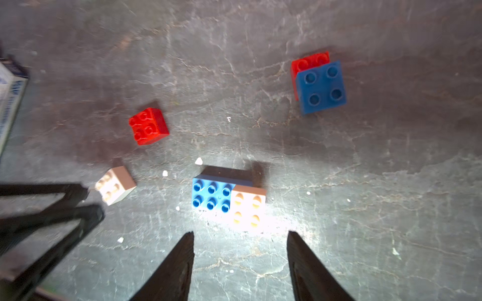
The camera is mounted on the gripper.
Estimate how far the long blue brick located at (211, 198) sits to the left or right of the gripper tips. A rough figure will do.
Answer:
Roughly 1 in left for the long blue brick located at (211, 198).
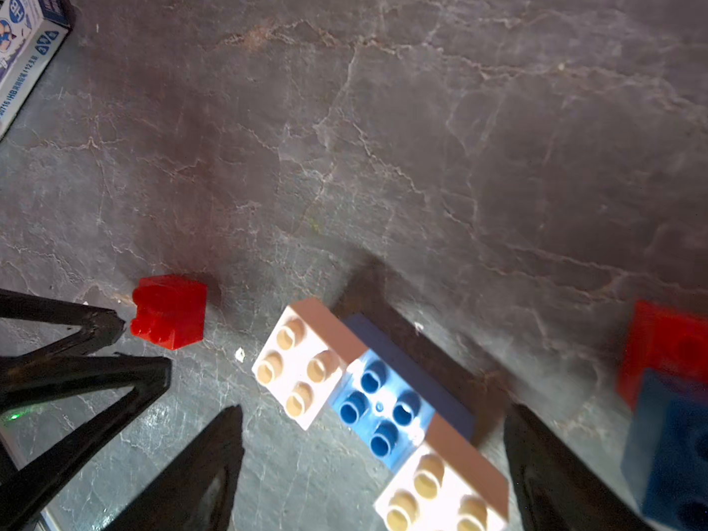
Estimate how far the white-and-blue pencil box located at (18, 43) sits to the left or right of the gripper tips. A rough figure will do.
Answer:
Roughly 10 in left for the white-and-blue pencil box located at (18, 43).
